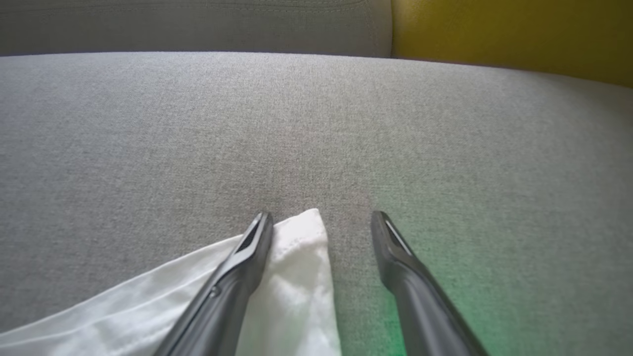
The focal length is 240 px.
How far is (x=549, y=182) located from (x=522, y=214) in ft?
0.119

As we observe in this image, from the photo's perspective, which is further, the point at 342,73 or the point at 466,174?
the point at 342,73

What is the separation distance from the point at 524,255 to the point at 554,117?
0.411 ft

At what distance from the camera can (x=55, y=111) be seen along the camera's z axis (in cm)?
15.2

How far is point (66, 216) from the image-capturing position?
116 millimetres

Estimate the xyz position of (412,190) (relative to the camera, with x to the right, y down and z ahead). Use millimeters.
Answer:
(53, 7, 138)

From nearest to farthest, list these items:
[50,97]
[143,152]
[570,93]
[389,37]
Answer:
[143,152]
[50,97]
[570,93]
[389,37]

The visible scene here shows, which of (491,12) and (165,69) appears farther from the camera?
(491,12)

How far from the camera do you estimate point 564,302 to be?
4.44 inches

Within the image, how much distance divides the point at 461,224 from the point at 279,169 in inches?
4.00

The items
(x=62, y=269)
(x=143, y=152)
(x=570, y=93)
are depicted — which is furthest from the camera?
(x=570, y=93)

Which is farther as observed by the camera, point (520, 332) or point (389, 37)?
point (389, 37)

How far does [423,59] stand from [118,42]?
353mm

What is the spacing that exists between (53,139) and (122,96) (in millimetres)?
47

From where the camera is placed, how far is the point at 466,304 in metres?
0.109

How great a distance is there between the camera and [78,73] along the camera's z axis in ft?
0.566

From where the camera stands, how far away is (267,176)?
0.135 meters

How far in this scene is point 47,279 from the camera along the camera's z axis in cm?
10.3

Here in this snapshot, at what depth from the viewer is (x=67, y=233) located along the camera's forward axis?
0.370 feet

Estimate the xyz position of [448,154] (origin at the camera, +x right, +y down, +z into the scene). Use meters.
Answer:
(0.082, -0.015, 0.154)

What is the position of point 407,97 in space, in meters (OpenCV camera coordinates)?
(0.064, -0.058, 0.176)

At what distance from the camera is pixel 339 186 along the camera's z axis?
0.127 metres

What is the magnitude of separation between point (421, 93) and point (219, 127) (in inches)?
5.59
